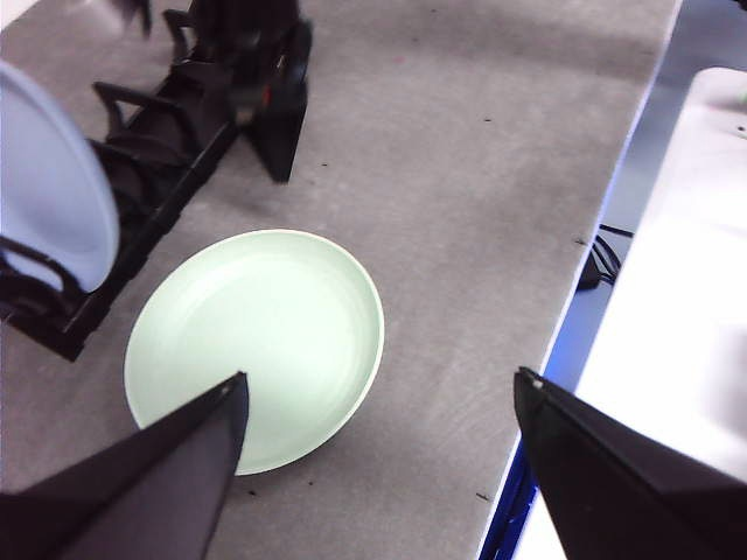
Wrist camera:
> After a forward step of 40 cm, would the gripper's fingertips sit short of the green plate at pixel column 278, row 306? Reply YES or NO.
NO
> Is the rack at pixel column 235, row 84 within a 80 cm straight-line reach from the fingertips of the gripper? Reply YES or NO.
YES
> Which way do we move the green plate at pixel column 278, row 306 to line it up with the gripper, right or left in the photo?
right
